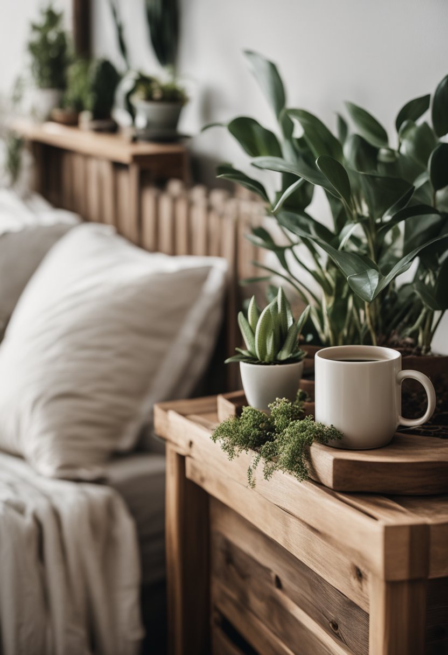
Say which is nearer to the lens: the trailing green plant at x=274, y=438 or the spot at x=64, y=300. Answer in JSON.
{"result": "trailing green plant at x=274, y=438"}
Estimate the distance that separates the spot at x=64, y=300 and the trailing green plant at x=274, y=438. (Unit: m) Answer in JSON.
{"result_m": 0.70}
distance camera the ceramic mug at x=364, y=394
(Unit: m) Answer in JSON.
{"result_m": 1.32}
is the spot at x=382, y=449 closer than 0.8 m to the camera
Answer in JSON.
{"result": false}
